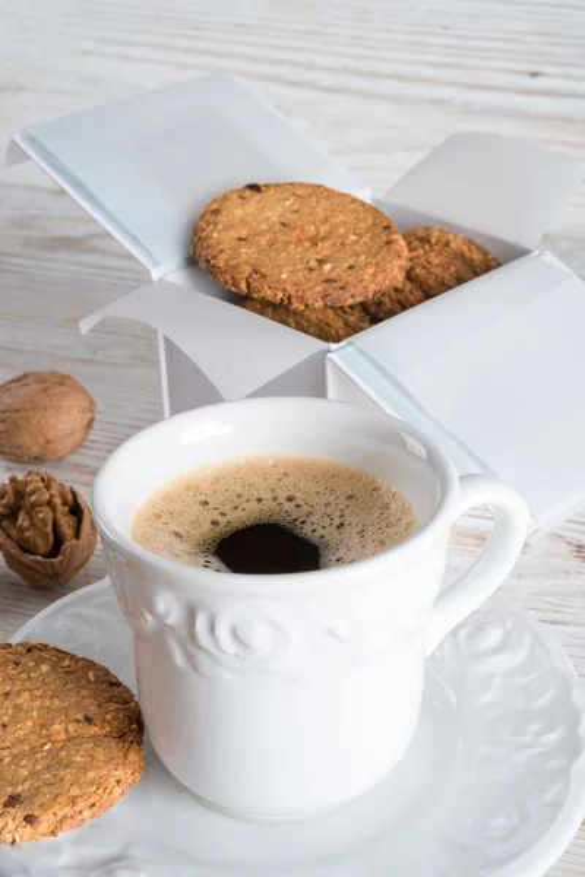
Along its longest axis, how long is the oatmeal cookie at column 299, row 246, in cm? Reply in plain English.
Answer: In the real world, the longest dimension of the oatmeal cookie at column 299, row 246 is about 6.4cm.
Not the length, the width: how wide is the white coffee cup at column 293, row 635, in cm? Reply in plain English.
Answer: The white coffee cup at column 293, row 635 measures 7.0cm across.
Camera-to-cup rim at column 293, row 581 range, in cm? Reply in plain English.
Answer: The depth at the cup rim at column 293, row 581 is 36.6cm.
